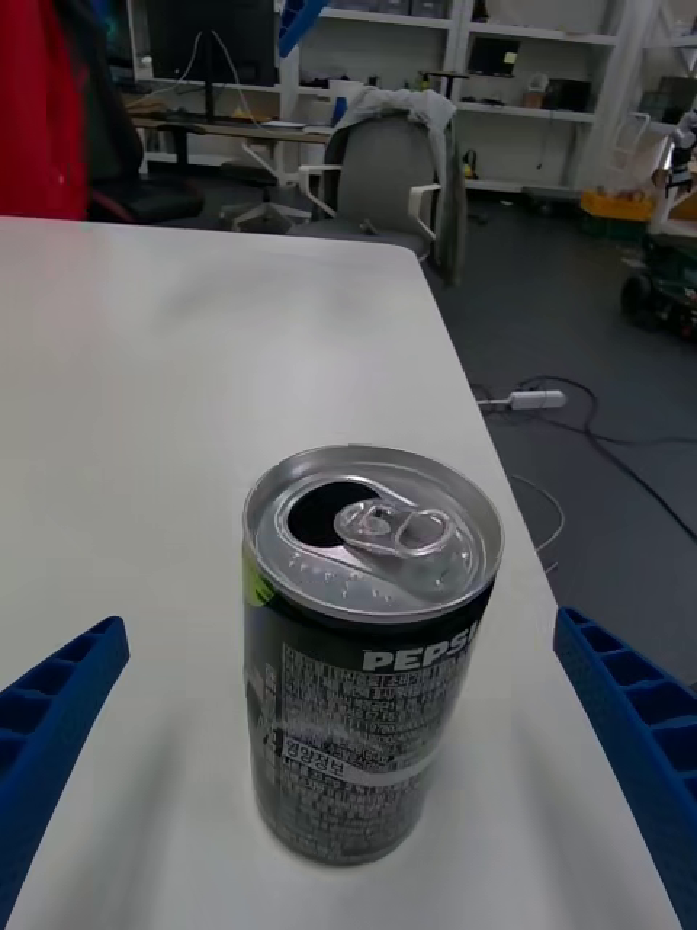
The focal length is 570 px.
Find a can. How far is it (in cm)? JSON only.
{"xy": [363, 605], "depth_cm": 9.9}
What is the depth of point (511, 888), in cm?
15.2
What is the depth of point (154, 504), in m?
0.276
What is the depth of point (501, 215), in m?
4.923
